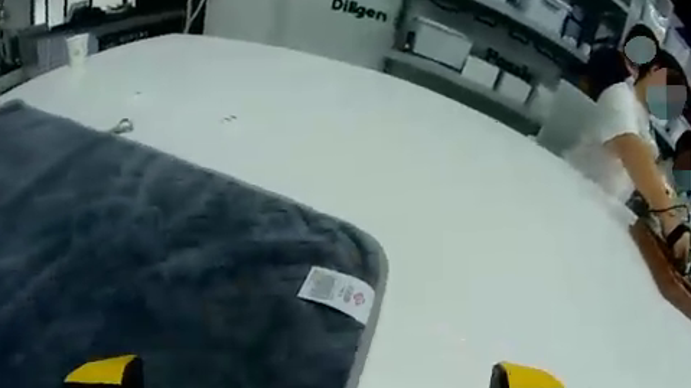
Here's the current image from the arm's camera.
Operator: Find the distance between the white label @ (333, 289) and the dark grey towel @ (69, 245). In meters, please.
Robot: approx 0.209m
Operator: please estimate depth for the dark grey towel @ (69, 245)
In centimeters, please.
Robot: 18.9cm, roughly.
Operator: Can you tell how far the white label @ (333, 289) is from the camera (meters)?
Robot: Approximately 0.209m.
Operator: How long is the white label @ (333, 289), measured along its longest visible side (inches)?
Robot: Roughly 1.9in at its longest.
